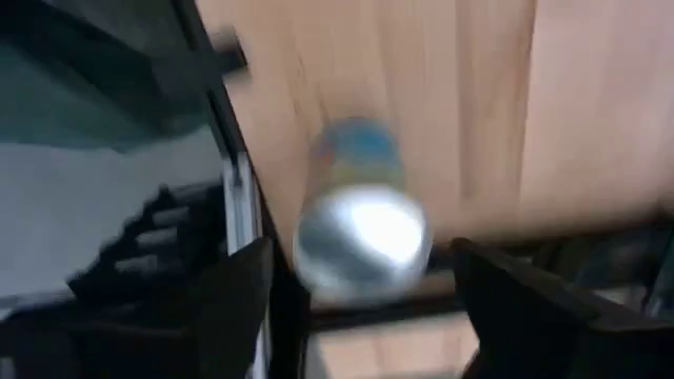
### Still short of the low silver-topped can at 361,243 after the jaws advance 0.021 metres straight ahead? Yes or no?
yes

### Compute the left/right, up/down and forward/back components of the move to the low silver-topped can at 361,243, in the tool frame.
right: 0.002 metres, down: 0.021 metres, forward: 0.041 metres

